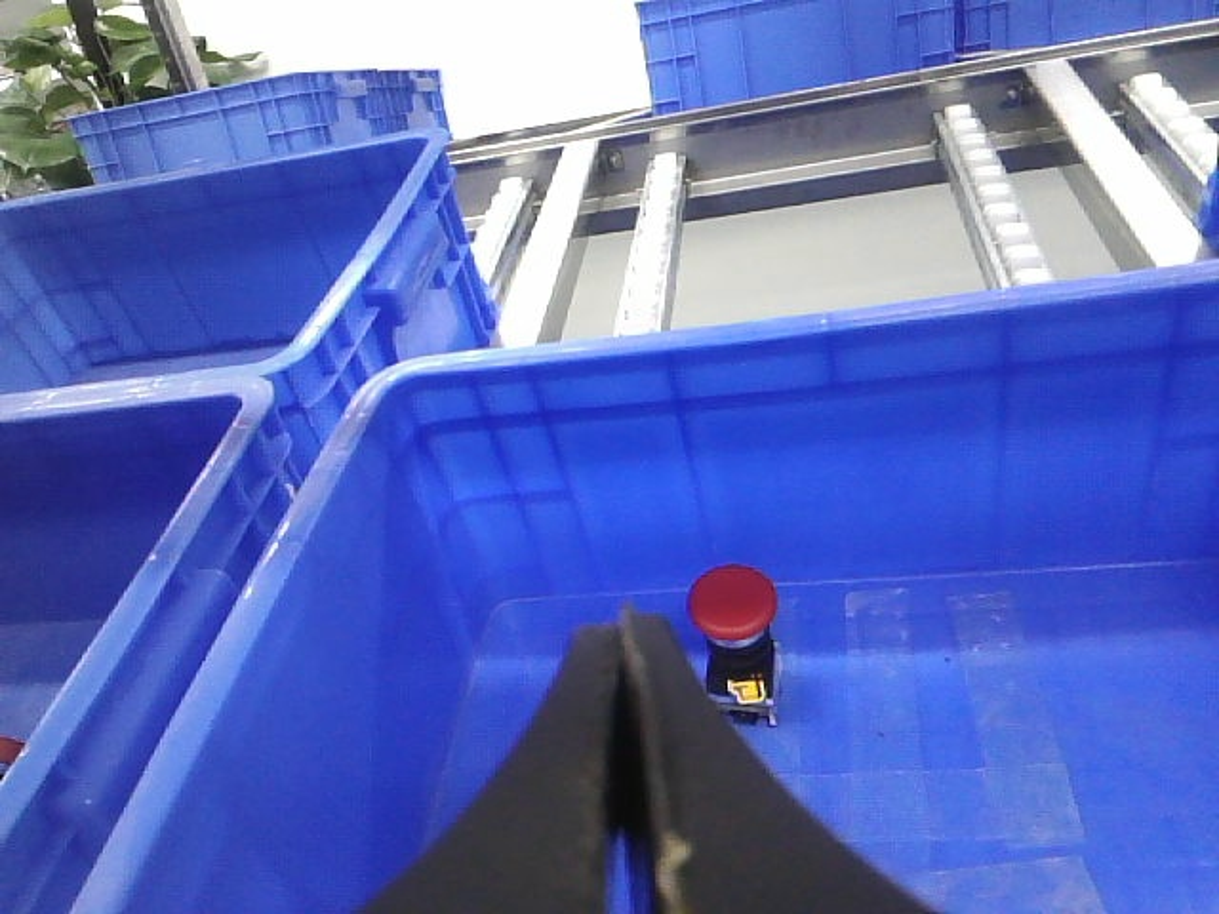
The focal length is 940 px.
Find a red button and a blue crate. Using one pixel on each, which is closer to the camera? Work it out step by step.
Red button: pixel (734, 600), depth: about 40.2 cm
Blue crate: pixel (298, 113), depth: about 147.0 cm
Depths: 40.2 < 147.0
Answer: red button
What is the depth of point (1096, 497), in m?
0.435
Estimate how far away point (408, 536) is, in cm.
44.4
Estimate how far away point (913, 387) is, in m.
0.409
